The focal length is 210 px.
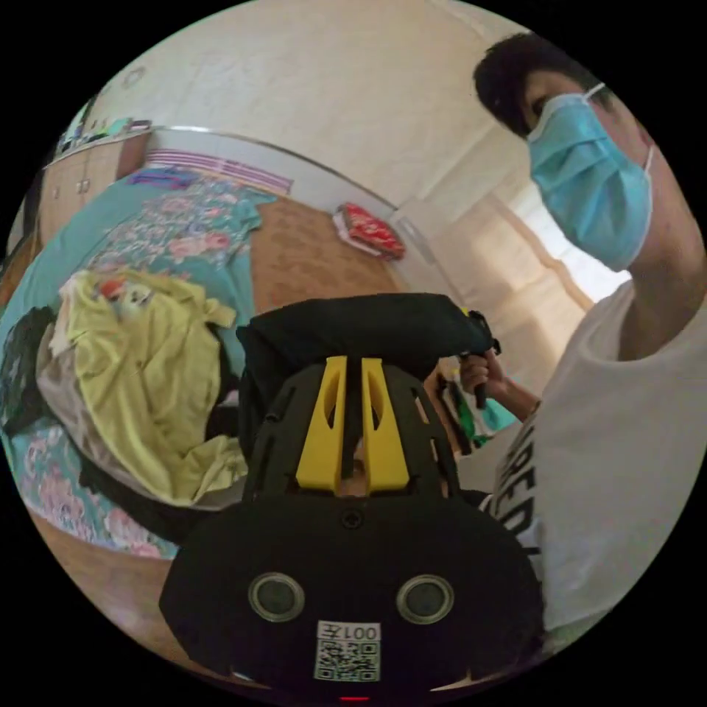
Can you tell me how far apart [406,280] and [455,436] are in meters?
1.083

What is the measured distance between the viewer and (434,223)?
49.66 inches

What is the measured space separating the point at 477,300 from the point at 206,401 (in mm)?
1312

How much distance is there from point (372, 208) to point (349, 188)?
0.885 feet

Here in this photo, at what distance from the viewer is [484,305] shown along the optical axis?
1.030 meters

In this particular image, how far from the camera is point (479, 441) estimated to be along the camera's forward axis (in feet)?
2.720

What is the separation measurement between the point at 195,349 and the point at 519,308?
1374mm

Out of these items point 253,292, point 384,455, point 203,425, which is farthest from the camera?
point 253,292

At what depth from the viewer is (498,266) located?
3.162 ft

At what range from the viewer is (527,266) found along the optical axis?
0.838 metres

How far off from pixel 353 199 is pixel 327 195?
0.216 metres

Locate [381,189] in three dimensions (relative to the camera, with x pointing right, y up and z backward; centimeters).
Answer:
(20.1, 135.0, -131.5)

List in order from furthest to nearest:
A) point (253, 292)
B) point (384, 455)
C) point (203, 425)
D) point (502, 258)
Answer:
point (502, 258) > point (253, 292) > point (203, 425) > point (384, 455)

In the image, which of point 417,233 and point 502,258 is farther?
point 417,233

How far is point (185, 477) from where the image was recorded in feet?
0.908

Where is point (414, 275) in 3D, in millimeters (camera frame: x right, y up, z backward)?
(409, 598, -1371)

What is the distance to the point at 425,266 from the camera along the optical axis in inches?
51.71

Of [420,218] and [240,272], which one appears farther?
[420,218]

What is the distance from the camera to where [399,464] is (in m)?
0.068

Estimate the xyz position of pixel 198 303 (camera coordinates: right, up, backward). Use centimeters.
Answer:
(-44.3, 16.1, -47.1)

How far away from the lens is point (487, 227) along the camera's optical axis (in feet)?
3.219

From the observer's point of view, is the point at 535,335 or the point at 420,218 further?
the point at 420,218

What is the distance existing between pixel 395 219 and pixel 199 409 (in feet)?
6.110
